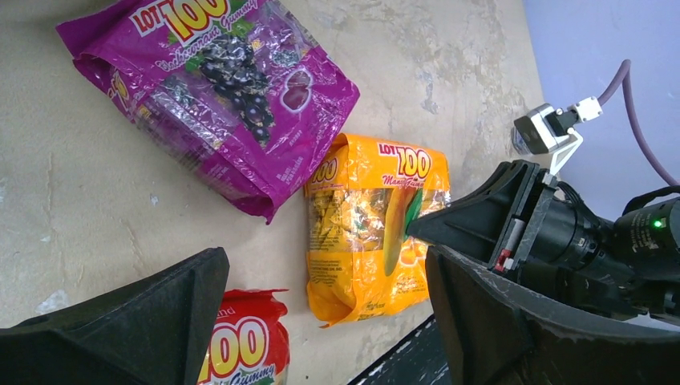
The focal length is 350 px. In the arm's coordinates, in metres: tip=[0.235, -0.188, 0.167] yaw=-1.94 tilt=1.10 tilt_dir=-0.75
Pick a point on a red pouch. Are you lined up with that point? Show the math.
Red pouch: at (248, 349)
Where the gripper would land if lowered straight down: (217, 250)
Error right in the picture ≈ 0.000 m
Error up in the picture ≈ -0.059 m
Picture right, in the arm's axes = (cos(yaw), sin(yaw)) = (cos(-1.94), sin(-1.94)) = (-0.361, -0.933)
Picture up, in the arm's axes = (-sin(yaw), cos(yaw)) = (0.933, -0.361)
Move = error right · picture right + error up · picture up = 0.000 · (-0.361, -0.933) + (-0.059) · (0.933, -0.361) = (-0.055, 0.021) m
Goal = tip + move = (0.235, -0.188) + (-0.055, 0.021) = (0.180, -0.167) m
Length of the move = √((-0.055)² + 0.021²) = 0.059 m
Lined up (within 0.02 m)? 0.059 ≥ 0.02, so no
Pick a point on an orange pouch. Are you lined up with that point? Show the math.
Orange pouch: at (376, 186)
Where the gripper would land if lowered straight down: (217, 250)
Error right in the picture ≈ 0.109 m
Error up in the picture ≈ 0.053 m
Picture right, in the arm's axes = (cos(yaw), sin(yaw)) = (cos(-1.94), sin(-1.94)) = (-0.361, -0.933)
Picture up, in the arm's axes = (-sin(yaw), cos(yaw)) = (0.933, -0.361)
Move = error right · picture right + error up · picture up = 0.109 · (-0.361, -0.933) + 0.053 · (0.933, -0.361) = (0.010, -0.121) m
Goal = tip + move = (0.235, -0.188) + (0.010, -0.121) = (0.245, -0.309) m
Length of the move = √(0.010² + (-0.121)²) = 0.121 m
Lined up (within 0.02 m)? 0.121 ≥ 0.02, so no
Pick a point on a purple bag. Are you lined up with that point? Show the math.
Purple bag: at (211, 68)
Where the gripper would land if lowered straight down: (217, 250)
Error right in the picture ≈ -0.026 m
Error up in the picture ≈ 0.123 m
Picture right, in the arm's axes = (cos(yaw), sin(yaw)) = (cos(-1.94), sin(-1.94)) = (-0.361, -0.933)
Picture up, in the arm's axes = (-sin(yaw), cos(yaw)) = (0.933, -0.361)
Move = error right · picture right + error up · picture up = -0.026 · (-0.361, -0.933) + 0.123 · (0.933, -0.361) = (0.124, -0.020) m
Goal = tip + move = (0.235, -0.188) + (0.124, -0.020) = (0.359, -0.208) m
Length of the move = √(0.124² + (-0.020)²) = 0.126 m
Lined up (within 0.02 m)? 0.126 ≥ 0.02, so no
